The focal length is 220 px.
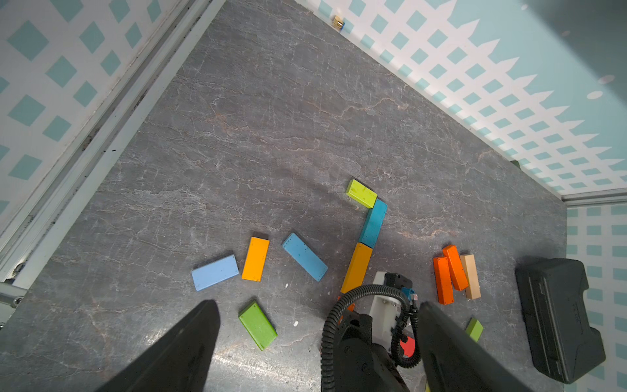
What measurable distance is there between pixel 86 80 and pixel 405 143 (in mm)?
576

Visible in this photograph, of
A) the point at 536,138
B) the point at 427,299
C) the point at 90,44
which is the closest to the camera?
the point at 90,44

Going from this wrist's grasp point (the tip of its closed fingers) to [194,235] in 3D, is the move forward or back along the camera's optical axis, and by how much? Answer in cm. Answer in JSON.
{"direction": "forward", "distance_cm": 23.7}

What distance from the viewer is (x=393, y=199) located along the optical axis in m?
0.473

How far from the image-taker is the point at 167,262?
315 millimetres

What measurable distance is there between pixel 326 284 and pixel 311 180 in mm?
178

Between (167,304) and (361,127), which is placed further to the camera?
(361,127)

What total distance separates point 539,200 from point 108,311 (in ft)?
3.424

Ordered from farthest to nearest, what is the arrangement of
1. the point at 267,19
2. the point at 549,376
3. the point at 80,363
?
the point at 549,376 → the point at 267,19 → the point at 80,363

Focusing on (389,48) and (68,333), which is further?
(389,48)

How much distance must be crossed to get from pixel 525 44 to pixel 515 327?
603 millimetres

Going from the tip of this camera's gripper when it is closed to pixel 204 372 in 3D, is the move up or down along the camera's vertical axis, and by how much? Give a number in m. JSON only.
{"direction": "down", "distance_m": 0.019}

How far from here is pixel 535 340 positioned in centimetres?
53.4

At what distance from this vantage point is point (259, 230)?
36.6cm

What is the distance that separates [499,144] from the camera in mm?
676

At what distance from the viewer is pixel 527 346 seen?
1.790ft

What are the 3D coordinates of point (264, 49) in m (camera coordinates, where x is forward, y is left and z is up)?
(0.421, 0.100, 0.254)

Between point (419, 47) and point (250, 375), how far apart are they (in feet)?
2.256

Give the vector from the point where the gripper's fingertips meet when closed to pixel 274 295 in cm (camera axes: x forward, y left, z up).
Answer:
(26.2, 6.9, -11.1)

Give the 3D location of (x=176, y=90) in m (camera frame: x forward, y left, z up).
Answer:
(0.356, 0.227, 0.152)

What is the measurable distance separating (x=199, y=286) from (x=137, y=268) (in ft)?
0.280

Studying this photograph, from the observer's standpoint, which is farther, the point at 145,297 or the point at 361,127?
the point at 361,127

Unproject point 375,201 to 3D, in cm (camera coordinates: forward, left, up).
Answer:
(44.0, -11.8, -2.1)

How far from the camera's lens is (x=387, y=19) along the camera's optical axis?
18.94 inches

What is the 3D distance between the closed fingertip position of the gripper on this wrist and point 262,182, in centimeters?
30.7

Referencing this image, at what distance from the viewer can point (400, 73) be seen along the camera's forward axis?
1.901 ft

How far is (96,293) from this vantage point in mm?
283
